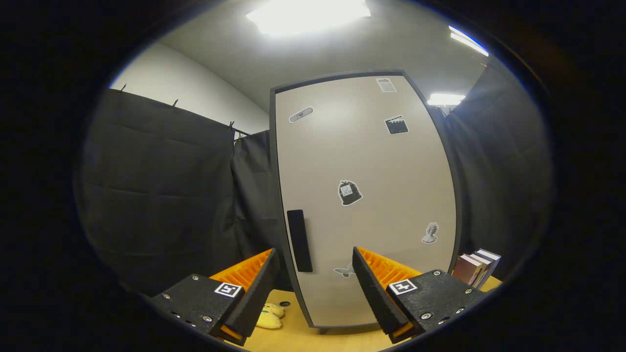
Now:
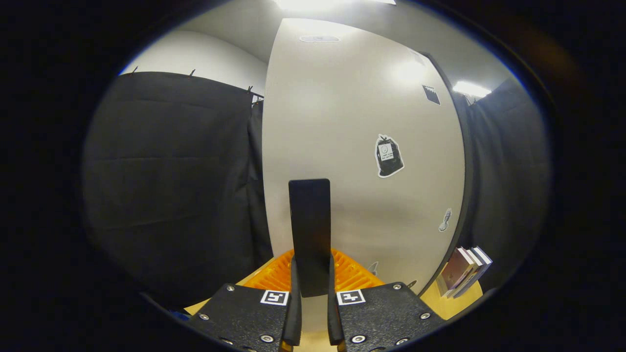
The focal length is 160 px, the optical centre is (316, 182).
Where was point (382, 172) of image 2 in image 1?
[344, 202]
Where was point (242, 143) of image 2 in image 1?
[231, 182]
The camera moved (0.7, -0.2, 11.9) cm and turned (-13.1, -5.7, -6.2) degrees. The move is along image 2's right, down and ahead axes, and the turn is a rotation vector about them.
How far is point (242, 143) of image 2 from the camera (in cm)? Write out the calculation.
In image 1: (231, 182)
Lens distortion: too large to triangulate
Depth ≈ 116.9 cm
